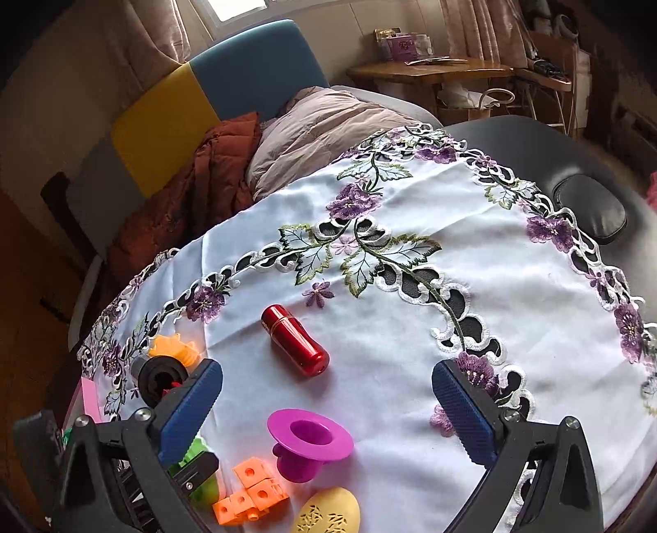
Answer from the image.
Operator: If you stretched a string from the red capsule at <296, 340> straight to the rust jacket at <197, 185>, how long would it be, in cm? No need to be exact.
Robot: 50 centimetres
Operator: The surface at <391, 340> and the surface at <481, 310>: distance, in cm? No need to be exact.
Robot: 8 centimetres
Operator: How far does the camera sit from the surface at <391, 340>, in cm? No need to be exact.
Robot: 19 centimetres
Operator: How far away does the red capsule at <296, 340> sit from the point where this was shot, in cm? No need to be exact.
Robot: 19 centimetres
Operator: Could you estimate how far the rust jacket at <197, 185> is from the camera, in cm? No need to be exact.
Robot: 50 centimetres
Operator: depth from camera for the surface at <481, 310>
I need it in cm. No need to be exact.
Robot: 17 centimetres
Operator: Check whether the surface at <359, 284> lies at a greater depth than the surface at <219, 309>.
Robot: no
